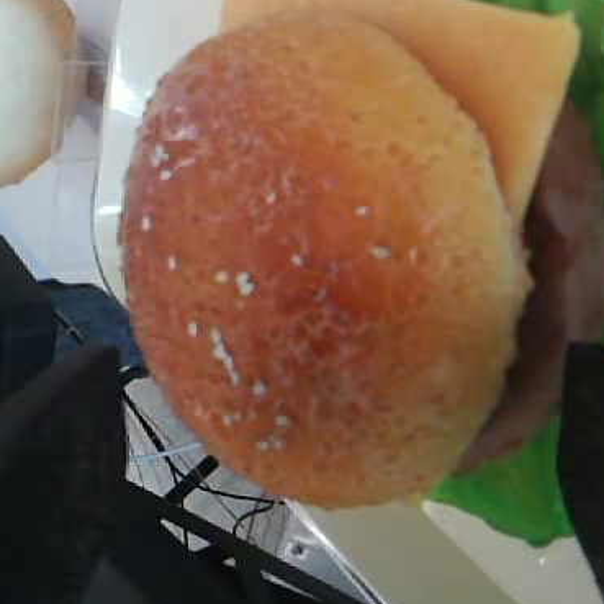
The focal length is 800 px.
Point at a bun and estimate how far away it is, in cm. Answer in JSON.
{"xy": [329, 283], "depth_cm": 11.9}
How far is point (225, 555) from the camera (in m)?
0.50
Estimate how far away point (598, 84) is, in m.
0.14
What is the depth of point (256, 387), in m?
0.13
